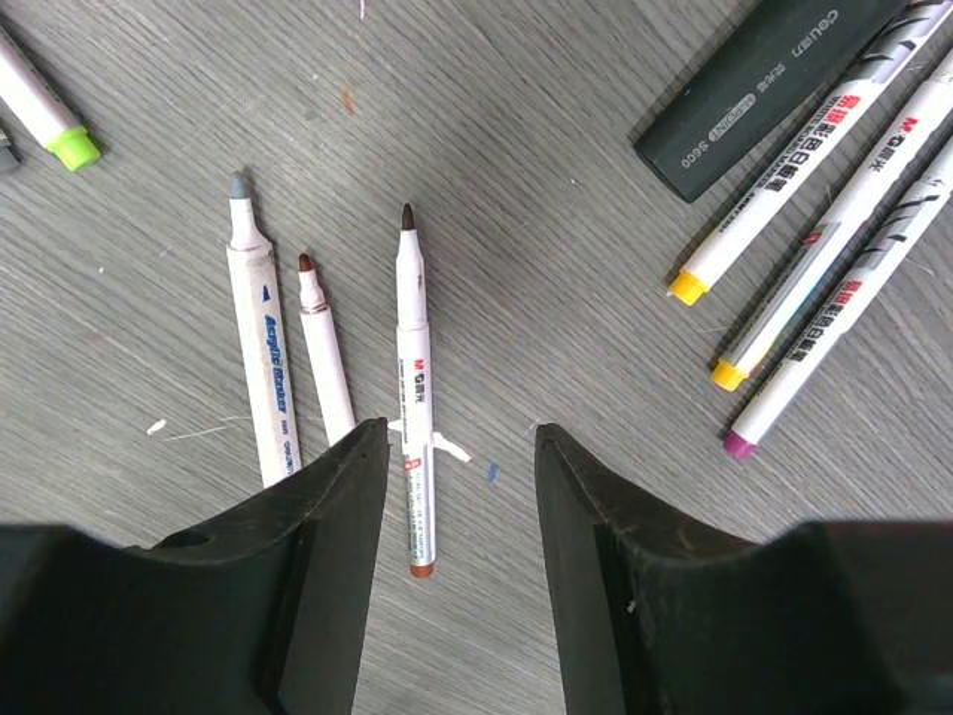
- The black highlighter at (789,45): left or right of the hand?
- Right
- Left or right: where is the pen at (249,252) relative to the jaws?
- Left
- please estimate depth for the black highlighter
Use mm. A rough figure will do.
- 143 mm
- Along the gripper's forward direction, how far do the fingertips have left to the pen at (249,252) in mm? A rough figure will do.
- 44 mm
